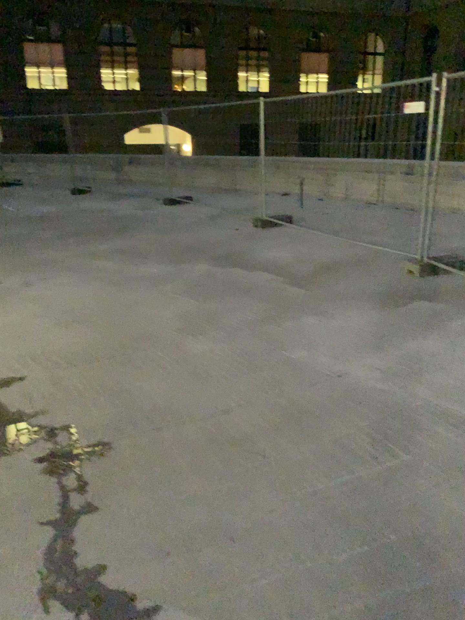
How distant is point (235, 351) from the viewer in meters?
3.69

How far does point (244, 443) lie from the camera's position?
258 cm

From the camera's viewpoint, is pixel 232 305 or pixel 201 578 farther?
pixel 232 305

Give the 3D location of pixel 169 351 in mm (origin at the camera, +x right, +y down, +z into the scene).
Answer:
(-444, 344, 3693)

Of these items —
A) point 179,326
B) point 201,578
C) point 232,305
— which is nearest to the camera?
point 201,578

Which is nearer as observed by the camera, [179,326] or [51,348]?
[51,348]

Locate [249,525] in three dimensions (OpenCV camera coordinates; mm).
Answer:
(71, 873, 2021)

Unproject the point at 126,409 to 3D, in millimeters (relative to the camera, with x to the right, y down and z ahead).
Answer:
(-597, 601, 2914)

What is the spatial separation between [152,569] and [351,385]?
175 centimetres

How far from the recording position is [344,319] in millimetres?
4320

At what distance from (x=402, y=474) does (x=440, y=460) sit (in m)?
0.24

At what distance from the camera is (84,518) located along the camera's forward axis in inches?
81.6

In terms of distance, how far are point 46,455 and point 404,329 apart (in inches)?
111

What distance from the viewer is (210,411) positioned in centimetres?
288

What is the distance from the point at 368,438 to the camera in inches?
102

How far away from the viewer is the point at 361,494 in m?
2.19

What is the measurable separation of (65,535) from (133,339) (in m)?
2.04

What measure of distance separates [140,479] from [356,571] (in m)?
0.99

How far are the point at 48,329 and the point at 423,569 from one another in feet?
10.8

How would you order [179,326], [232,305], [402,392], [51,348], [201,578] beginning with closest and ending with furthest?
1. [201,578]
2. [402,392]
3. [51,348]
4. [179,326]
5. [232,305]

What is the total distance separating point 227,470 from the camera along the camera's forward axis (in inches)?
93.1

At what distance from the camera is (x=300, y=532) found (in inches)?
78.1

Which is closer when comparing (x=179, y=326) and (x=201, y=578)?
(x=201, y=578)
